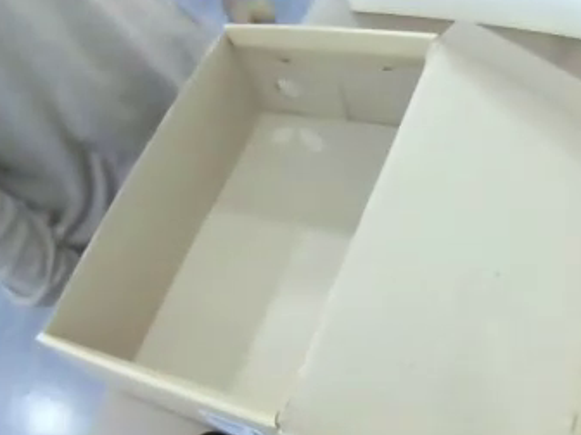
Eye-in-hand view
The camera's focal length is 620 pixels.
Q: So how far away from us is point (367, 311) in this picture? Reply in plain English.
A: In camera coordinates, point (367, 311) has a depth of 15.0 in.
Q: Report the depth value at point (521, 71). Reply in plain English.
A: The camera sees point (521, 71) at a depth of 18.6 in.
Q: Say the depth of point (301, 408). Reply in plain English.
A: Point (301, 408) sits 13.8 in from the camera.
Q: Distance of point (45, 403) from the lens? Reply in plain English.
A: The camera is separated from point (45, 403) by 65.1 in.
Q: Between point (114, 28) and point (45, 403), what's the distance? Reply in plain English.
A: Measured point to point, point (114, 28) and point (45, 403) are 53.7 in apart.
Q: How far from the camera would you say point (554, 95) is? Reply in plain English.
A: Seen from the camera, point (554, 95) lies at a depth of 18.9 in.
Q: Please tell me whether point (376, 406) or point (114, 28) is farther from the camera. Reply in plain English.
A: Of point (376, 406) and point (114, 28), the one with the larger depth is point (114, 28).
